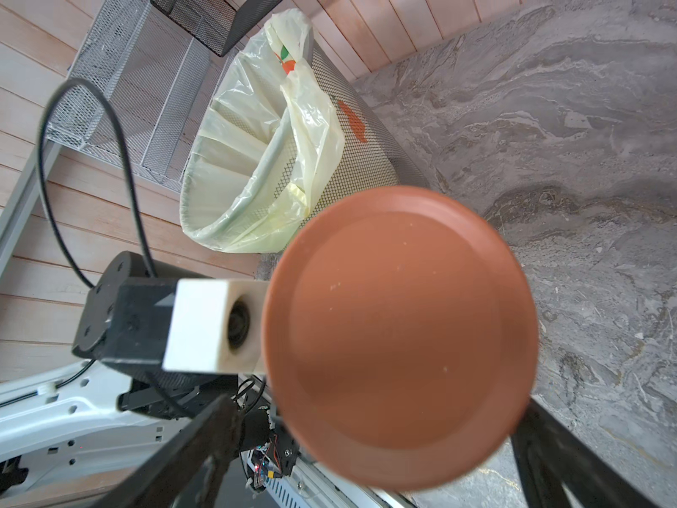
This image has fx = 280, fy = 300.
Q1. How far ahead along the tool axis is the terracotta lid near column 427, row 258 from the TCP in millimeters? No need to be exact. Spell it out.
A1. seven millimetres

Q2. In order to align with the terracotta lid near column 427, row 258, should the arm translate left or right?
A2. right

